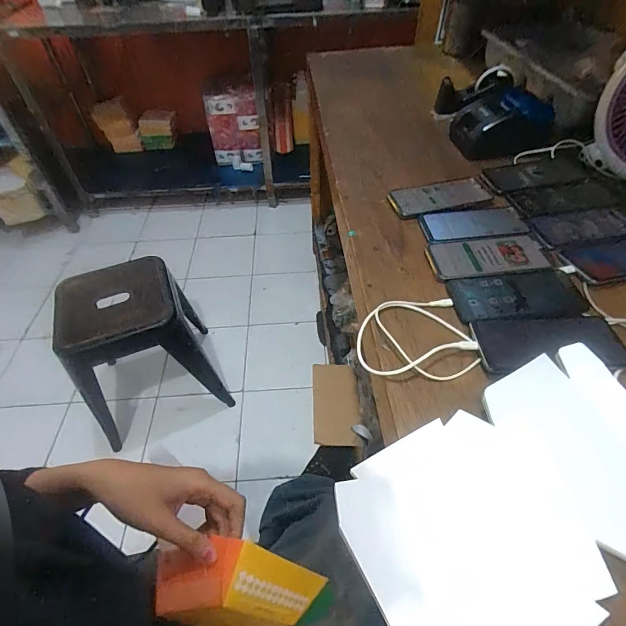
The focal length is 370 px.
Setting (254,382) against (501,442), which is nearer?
(501,442)

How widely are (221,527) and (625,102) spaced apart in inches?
32.89

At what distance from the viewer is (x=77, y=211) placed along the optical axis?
5.630 feet

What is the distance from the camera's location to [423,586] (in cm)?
30.1

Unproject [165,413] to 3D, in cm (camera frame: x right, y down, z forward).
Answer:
(-46.5, 31.8, 117.2)

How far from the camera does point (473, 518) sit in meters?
0.334

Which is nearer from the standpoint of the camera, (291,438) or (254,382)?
(291,438)

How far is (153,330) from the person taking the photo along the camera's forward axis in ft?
3.020

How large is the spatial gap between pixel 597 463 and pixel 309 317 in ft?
3.809

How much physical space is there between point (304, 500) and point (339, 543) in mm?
87

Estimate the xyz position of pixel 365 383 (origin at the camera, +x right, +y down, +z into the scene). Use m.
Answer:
(0.126, 0.170, 0.889)

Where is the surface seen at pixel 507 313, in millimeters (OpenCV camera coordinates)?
(244, 1, 465)

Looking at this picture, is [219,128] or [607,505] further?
[219,128]

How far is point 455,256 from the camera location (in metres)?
0.546

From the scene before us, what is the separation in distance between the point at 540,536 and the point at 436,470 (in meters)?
0.094

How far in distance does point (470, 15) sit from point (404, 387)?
1011mm

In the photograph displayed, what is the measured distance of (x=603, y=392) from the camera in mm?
375

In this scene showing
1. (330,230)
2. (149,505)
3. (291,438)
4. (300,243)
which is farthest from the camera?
(300,243)

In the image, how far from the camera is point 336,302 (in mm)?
1243

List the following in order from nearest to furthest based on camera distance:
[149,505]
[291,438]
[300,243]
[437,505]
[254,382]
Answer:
[149,505]
[437,505]
[291,438]
[254,382]
[300,243]

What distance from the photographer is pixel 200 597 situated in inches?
12.20

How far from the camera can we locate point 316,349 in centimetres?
136.6

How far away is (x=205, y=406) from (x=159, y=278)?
458 millimetres
